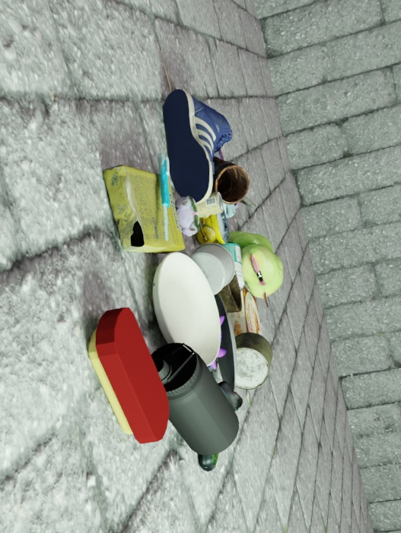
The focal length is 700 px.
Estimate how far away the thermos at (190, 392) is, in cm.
97.6
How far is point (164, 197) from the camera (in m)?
1.00
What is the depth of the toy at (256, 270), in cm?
152.2
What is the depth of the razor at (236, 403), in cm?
113.0
